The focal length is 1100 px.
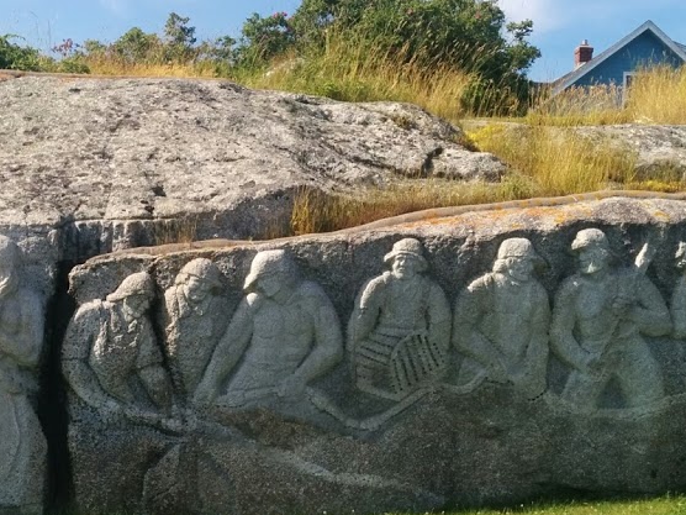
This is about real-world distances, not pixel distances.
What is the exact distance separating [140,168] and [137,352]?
1.78 meters

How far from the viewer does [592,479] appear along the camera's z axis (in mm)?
7881

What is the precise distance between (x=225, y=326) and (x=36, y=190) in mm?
1815

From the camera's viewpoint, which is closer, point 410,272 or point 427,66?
point 410,272

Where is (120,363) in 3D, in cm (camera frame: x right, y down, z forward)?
(-148, 71, 723)

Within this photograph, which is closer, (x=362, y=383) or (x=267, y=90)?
(x=362, y=383)

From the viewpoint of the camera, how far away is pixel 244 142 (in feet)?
29.3

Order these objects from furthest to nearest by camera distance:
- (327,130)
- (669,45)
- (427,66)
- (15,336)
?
(669,45)
(427,66)
(327,130)
(15,336)

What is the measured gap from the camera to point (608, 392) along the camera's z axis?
7.88 m

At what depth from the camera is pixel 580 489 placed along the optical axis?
25.9 feet

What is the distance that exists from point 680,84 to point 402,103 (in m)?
4.27

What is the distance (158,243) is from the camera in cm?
787

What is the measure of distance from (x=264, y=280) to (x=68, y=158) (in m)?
2.12

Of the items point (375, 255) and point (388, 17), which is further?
point (388, 17)

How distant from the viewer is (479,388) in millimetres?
7653

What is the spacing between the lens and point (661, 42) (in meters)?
25.4

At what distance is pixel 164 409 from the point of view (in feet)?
24.1

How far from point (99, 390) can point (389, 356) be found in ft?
6.50

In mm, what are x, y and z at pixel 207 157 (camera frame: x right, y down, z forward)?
(-1065, -784, 8676)

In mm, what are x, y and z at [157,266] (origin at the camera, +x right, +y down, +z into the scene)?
(-1261, 58, 7419)

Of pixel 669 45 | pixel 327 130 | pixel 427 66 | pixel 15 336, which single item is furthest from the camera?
pixel 669 45

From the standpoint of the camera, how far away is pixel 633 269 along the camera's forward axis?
25.9 feet

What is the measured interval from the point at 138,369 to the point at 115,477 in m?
0.75
